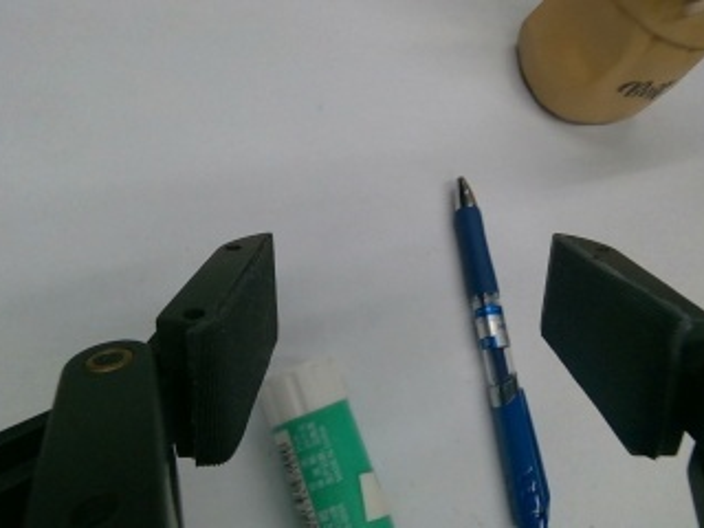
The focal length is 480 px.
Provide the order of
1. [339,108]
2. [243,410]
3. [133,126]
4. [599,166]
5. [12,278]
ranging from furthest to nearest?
1. [599,166]
2. [339,108]
3. [133,126]
4. [12,278]
5. [243,410]

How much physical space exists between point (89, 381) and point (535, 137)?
23.0 cm

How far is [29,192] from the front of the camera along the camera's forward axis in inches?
6.51

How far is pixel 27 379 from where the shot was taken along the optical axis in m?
0.146

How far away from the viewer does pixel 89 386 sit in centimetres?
6.7

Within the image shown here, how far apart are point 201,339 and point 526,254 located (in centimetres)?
17.3

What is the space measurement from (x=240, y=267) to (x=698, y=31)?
0.221 metres

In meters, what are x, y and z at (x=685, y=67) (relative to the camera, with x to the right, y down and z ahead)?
(0.158, -0.094, 0.215)

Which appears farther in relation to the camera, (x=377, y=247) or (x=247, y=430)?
(x=377, y=247)

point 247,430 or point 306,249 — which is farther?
point 306,249

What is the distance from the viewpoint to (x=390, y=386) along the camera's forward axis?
6.82 inches

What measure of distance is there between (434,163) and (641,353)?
151mm

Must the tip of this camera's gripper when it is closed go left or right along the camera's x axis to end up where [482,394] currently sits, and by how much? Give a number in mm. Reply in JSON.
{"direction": "right", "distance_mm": 34}

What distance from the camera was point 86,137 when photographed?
17.8 centimetres

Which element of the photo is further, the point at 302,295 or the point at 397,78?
the point at 397,78

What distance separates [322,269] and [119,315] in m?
0.070

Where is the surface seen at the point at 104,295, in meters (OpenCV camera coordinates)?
(-0.080, 0.010, 0.160)

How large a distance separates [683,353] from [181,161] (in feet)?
0.557

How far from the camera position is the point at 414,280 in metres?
0.191

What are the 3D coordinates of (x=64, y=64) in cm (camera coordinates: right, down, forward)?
(-10.8, -7.5, 18.6)

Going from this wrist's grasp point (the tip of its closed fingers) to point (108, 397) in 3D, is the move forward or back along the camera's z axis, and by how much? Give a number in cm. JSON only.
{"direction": "back", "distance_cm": 4.6}

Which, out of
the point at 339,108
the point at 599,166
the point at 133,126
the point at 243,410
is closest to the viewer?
the point at 243,410

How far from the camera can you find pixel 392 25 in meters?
0.241

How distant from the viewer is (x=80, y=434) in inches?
2.32

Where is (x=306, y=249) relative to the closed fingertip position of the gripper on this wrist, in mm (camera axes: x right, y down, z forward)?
(-34, -7, 73)

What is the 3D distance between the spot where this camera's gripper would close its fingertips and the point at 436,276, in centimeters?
8.6

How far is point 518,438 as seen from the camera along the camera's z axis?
169 millimetres
